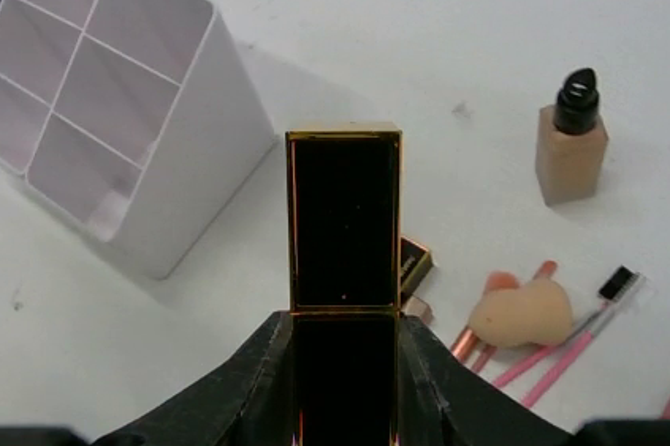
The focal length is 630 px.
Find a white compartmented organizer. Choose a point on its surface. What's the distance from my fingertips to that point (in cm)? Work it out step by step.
Where the fingertips would meet: pixel (344, 326), depth ≈ 14.9 cm
White compartmented organizer: pixel (105, 92), depth ≈ 42.9 cm
Forward = object depth − fingertip depth = 42.9 − 14.9 = 28.0 cm
Right of the fingertips ≈ -16.5 cm
Down from the fingertips ≈ -12.2 cm
Total distance = √(forward² + right² + down²) = √(28.0² + (-16.5)² + (-12.2)²) = 34.7 cm
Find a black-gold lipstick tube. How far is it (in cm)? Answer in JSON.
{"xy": [342, 266], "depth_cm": 12.5}
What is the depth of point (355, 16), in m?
0.51
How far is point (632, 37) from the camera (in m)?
0.44
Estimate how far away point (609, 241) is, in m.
0.38
